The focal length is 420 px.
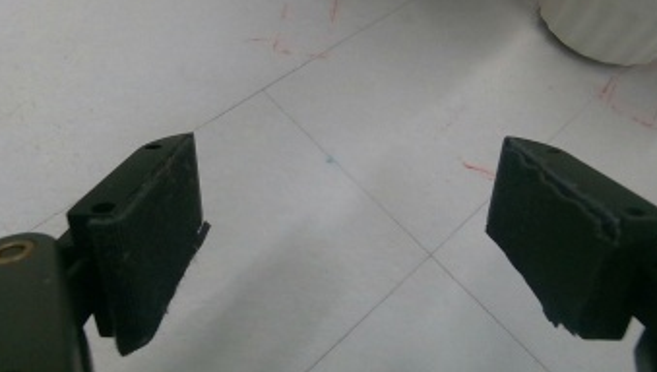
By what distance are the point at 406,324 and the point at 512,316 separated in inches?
1.38

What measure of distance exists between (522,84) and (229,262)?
5.72 inches

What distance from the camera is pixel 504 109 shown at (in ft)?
0.58

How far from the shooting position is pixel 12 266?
0.07 meters

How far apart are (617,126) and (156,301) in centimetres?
18.9

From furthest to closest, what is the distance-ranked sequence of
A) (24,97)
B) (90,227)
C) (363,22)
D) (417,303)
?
(363,22)
(24,97)
(417,303)
(90,227)

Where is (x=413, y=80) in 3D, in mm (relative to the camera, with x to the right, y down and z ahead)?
(36, -45, 182)

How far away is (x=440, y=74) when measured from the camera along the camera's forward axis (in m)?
0.18

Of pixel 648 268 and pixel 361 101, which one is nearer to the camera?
pixel 648 268

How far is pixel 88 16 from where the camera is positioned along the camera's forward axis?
0.18 metres

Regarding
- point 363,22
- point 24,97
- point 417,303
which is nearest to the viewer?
point 417,303

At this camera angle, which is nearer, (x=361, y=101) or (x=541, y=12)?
(x=361, y=101)

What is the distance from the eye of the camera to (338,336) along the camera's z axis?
4.96 inches

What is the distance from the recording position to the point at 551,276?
0.09 metres

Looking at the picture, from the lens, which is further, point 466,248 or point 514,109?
point 514,109

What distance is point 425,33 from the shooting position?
0.643 feet

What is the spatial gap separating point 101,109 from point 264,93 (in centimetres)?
6.3

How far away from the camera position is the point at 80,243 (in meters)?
0.07

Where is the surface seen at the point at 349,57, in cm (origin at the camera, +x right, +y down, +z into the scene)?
(0.9, -5.6, 18.5)

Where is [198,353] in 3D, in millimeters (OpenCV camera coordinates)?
(-38, 49, 120)

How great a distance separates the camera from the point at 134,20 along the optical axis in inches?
7.25

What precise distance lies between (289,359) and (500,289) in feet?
0.24

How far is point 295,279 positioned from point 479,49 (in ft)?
0.45
